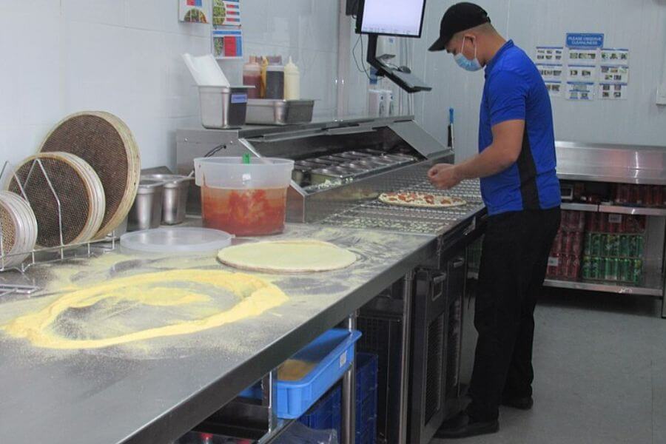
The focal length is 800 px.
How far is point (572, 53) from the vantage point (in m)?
5.63

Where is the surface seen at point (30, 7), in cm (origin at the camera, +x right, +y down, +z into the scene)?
(-88, -62, 232)

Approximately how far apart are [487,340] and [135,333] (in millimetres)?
1882

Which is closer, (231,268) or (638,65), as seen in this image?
(231,268)

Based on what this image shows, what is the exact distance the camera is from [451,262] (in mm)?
3029

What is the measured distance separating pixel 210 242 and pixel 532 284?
4.91 ft

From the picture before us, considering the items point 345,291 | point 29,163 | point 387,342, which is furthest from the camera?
point 387,342

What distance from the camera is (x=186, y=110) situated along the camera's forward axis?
3174 millimetres

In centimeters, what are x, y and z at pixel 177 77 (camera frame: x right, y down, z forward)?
(-60, -56, 309)

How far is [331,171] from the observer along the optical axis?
10.7ft

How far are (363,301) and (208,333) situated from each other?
1.81 feet

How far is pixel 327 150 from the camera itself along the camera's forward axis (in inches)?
151

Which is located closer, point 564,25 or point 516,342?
point 516,342

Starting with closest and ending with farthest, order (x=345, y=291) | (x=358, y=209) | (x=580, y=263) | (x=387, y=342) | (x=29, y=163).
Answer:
1. (x=345, y=291)
2. (x=29, y=163)
3. (x=387, y=342)
4. (x=358, y=209)
5. (x=580, y=263)

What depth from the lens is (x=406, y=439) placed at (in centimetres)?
286

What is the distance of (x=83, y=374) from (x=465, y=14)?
223 cm

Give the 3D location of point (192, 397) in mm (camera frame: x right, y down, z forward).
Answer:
(-220, 273, 1242)

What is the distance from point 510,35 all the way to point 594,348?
8.04ft

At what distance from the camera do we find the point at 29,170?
2229 millimetres

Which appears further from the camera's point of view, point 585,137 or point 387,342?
point 585,137

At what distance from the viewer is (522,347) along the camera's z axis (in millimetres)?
3449

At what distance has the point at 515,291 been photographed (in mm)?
3059

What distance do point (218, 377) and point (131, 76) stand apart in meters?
1.77
